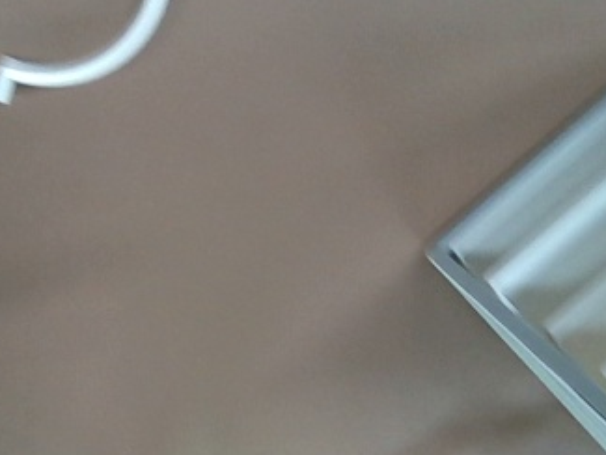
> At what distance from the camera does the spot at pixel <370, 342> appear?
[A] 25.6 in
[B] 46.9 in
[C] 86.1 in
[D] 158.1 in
[A]
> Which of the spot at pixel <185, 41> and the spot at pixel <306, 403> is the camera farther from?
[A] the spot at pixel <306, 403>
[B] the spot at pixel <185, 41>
[A]
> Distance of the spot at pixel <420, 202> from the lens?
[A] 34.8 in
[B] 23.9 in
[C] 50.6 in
[B]
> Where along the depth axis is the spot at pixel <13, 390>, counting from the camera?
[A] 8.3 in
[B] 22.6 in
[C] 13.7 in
[B]
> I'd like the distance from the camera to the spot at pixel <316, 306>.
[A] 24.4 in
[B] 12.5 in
[A]
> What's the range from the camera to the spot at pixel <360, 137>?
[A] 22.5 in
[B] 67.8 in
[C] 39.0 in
[A]
